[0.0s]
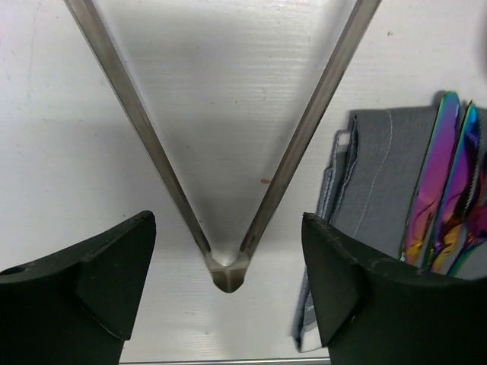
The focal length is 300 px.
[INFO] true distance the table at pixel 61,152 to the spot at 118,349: 11.4 cm
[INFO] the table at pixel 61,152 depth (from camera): 16.8 cm
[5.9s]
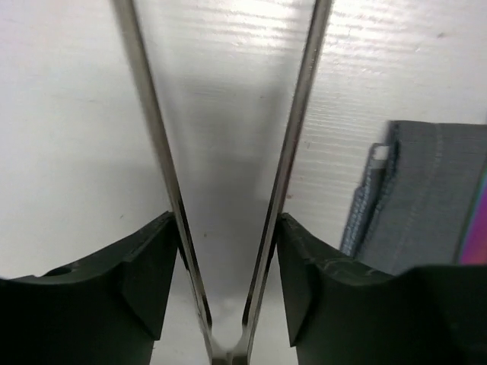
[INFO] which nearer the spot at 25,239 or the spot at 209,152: the spot at 209,152
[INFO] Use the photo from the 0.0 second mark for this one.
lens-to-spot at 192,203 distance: 19.2 cm
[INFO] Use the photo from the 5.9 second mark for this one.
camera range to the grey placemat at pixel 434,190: 14.4 cm
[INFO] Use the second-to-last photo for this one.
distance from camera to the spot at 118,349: 10.8 cm
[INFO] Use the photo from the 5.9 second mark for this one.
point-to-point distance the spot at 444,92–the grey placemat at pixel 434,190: 4.6 cm
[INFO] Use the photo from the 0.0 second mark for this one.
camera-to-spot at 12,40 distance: 13.7 cm
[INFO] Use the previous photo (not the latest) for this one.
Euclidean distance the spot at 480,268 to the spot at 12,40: 33.7 cm
